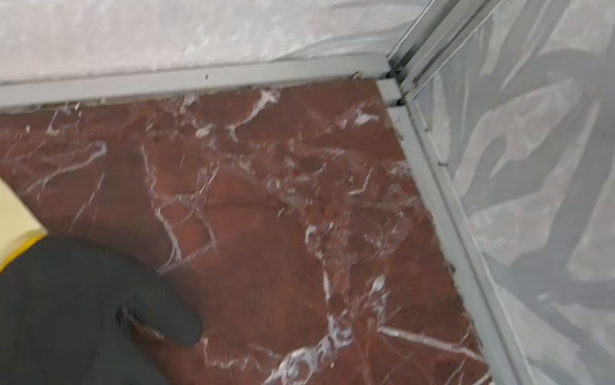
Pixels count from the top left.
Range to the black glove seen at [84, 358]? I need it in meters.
0.286 metres
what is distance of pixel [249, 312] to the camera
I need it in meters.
0.375 metres
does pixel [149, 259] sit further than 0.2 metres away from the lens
yep
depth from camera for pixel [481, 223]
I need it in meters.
0.535 metres
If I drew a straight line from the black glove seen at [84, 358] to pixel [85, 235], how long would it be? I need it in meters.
0.092 metres
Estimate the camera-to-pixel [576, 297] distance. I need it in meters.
0.467 metres
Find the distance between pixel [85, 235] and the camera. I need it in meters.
0.346 metres
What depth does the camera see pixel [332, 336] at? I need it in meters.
0.394 metres
